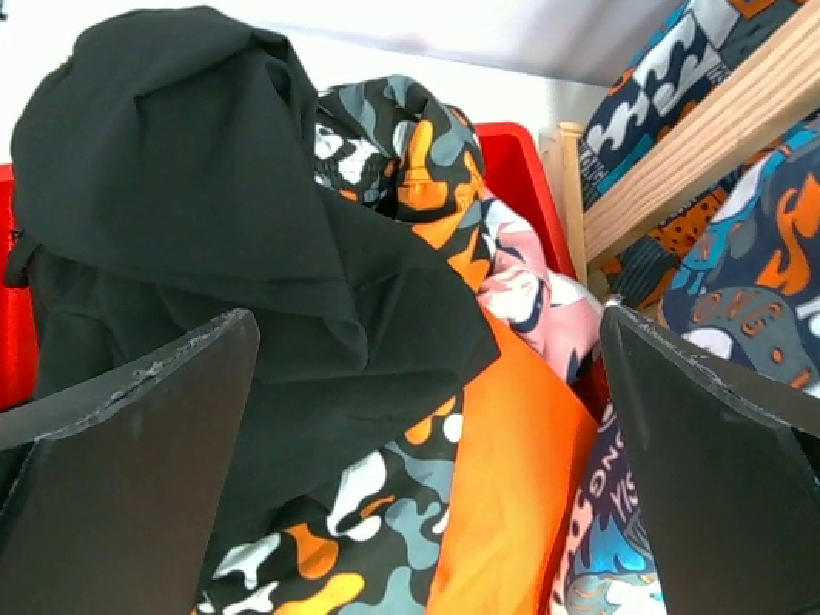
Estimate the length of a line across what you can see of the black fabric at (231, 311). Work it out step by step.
Physical size: about 25.4 cm
Edge pixels: (56, 72), (345, 466)
Apparent size = sqrt((345 - 56)^2 + (466 - 72)^2) = 489 px
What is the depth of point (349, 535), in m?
0.327
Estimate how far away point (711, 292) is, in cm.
32.3
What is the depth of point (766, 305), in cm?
26.4
